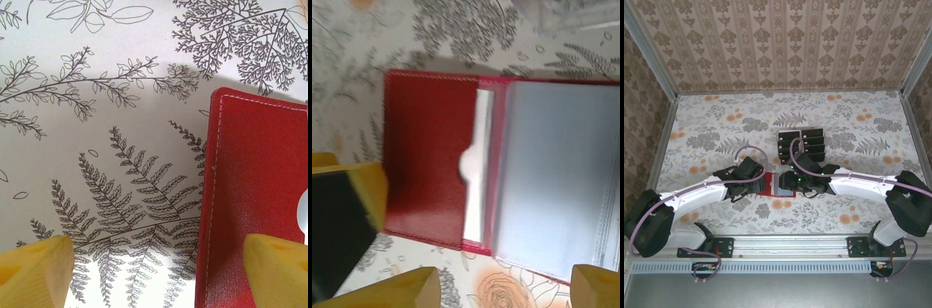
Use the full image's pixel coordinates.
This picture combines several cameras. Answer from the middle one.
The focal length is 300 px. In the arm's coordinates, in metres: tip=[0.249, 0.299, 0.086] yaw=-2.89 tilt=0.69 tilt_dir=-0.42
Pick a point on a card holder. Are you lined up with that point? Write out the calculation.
Card holder: pixel (423, 158)
Where the gripper would land if lowered straight down: (578, 229)
Gap right in the picture ≈ -0.091 m
Gap up in the picture ≈ 0.038 m
Picture right, in the arm's axes = (cos(yaw), sin(yaw)) = (cos(-2.89), sin(-2.89)) = (-0.969, -0.249)
Picture up, in the arm's axes = (-sin(yaw), cos(yaw)) = (0.249, -0.969)
Move = gap right · picture right + gap up · picture up = -0.091 · (-0.969, -0.249) + 0.038 · (0.249, -0.969) = (0.098, -0.014) m
Goal = tip + move = (0.249, 0.299) + (0.098, -0.014) = (0.347, 0.285) m
Distance to move = √(0.098² + (-0.014)²) = 0.099 m
Lined up (within 0.02 m)? 0.099 ≥ 0.02, so no
